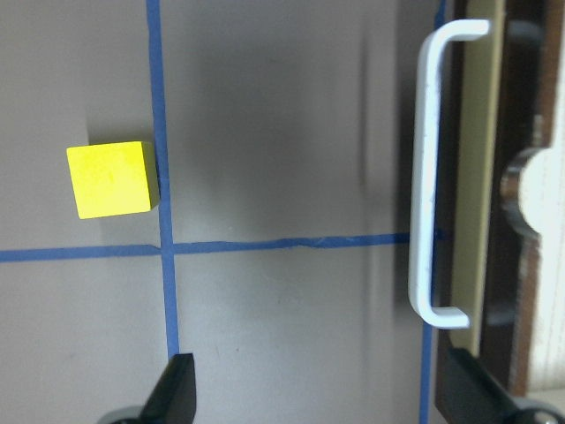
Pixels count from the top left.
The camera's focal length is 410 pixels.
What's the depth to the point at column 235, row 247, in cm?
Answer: About 39.5 centimetres.
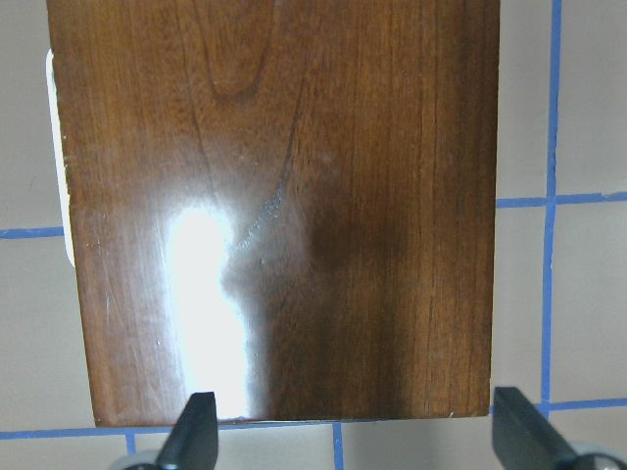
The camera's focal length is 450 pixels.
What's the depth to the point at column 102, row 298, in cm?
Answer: About 28.3 centimetres.
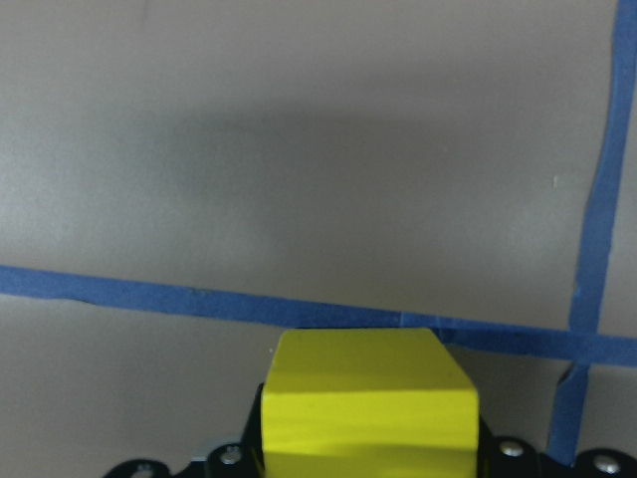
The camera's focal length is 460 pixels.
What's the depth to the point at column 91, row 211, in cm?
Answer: About 16.7 centimetres.
